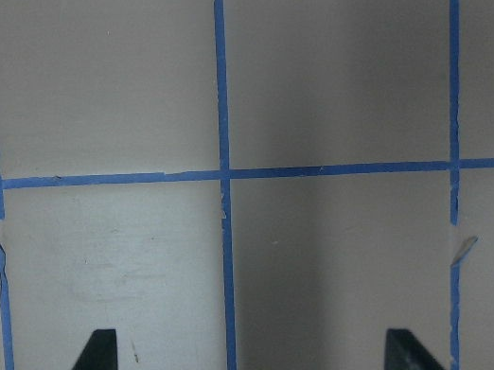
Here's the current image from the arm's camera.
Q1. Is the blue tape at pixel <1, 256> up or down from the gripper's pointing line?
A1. down

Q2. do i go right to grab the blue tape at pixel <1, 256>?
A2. no

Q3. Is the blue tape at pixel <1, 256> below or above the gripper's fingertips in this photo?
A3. above

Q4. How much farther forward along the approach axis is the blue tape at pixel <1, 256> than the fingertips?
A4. 0.303 m

